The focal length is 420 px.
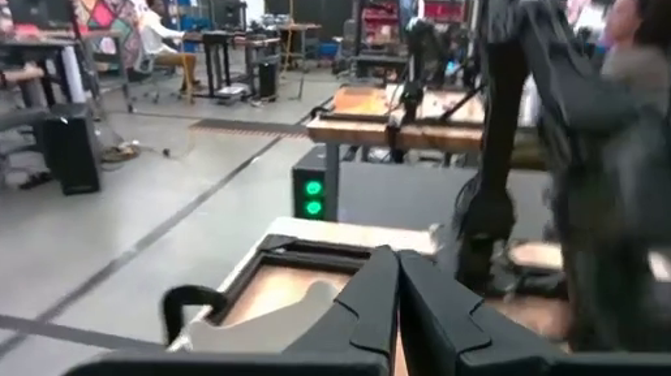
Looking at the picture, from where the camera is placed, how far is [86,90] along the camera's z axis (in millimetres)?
4188

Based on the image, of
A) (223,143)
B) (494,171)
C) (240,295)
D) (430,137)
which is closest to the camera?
(494,171)

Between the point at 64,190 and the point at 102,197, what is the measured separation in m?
0.312

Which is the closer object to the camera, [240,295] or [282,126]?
[240,295]

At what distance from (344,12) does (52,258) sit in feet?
13.975

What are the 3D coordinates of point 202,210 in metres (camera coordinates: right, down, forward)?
(-0.925, 0.156, 3.015)

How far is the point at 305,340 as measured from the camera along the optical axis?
6.2 cm

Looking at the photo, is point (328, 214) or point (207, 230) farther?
point (207, 230)

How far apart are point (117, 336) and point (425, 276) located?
207.6 centimetres

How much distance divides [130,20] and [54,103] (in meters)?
1.644

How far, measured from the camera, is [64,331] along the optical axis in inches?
73.39

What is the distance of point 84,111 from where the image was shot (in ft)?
10.919

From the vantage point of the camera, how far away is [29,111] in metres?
3.385

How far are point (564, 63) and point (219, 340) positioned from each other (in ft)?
1.610

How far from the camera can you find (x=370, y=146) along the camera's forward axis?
5.695 feet

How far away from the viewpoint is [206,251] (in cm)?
248.2

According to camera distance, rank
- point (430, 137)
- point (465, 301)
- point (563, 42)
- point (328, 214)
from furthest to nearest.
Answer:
1. point (328, 214)
2. point (430, 137)
3. point (563, 42)
4. point (465, 301)

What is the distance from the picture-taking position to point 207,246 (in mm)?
2547

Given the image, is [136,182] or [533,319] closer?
[533,319]

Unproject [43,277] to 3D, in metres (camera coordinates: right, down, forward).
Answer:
(-1.506, 0.467, 2.253)

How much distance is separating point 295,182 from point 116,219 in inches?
53.32

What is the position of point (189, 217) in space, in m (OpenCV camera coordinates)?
(-0.978, 0.203, 2.905)

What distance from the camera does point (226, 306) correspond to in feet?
2.029
